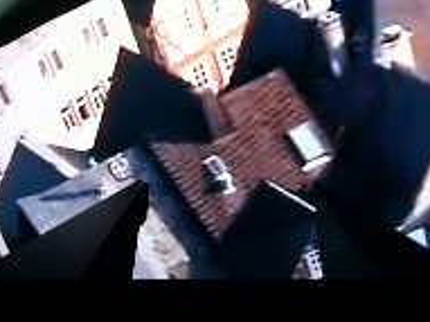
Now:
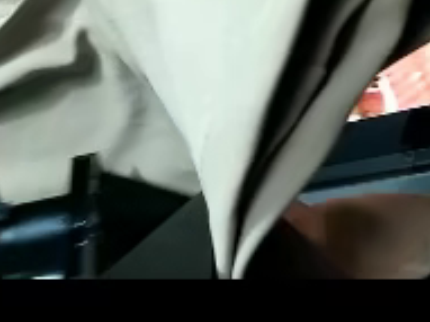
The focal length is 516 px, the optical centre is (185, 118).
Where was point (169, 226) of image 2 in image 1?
on the gripper
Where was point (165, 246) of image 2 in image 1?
on the gripper
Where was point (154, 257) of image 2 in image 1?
on the gripper
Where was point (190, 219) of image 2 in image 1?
on the gripper
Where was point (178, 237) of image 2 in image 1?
on the gripper
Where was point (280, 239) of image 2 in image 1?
on the gripper
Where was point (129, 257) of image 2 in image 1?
on the gripper
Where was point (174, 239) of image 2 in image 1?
on the gripper
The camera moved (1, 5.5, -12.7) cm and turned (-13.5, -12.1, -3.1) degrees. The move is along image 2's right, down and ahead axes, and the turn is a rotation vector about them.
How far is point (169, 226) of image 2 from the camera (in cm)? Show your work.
In image 1: it moves with the camera, so can't triangulate
Estimated depth ≈ 12.7 cm
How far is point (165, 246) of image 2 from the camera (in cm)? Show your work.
In image 1: it moves with the camera, so can't triangulate
Estimated depth ≈ 11.7 cm
